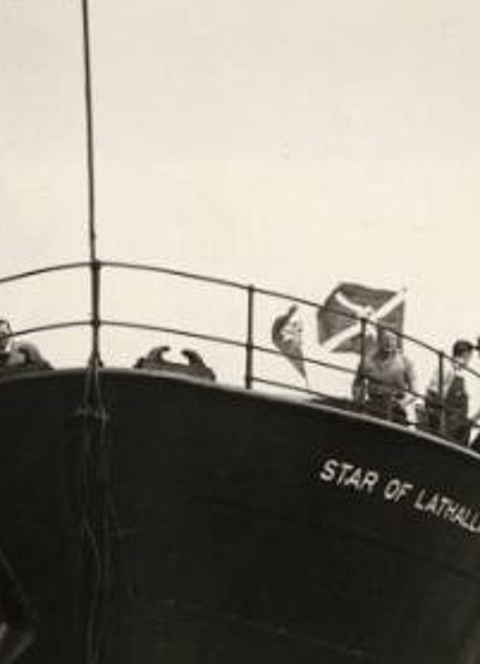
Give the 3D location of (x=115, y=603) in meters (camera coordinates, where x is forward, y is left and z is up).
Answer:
(8.79, 0.62, -1.36)

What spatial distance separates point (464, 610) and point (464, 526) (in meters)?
0.48

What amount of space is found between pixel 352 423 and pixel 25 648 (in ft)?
6.77

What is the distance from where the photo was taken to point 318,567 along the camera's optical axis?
920 cm

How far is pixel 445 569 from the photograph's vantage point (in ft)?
32.1

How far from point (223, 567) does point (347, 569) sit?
0.74 meters

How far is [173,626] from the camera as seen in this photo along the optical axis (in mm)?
8838

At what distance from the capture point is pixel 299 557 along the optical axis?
915cm

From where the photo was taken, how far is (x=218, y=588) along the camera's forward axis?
29.4 ft

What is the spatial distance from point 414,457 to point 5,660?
244 cm

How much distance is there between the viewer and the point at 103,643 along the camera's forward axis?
876 cm

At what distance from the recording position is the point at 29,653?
897 cm

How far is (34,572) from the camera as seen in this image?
8974mm

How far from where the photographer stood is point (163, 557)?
886cm

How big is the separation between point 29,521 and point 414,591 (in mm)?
2155

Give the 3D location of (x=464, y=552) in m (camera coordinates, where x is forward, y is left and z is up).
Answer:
(9.93, -1.27, -1.25)

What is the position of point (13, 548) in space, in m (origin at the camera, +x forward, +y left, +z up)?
(9.07, 1.17, -1.12)
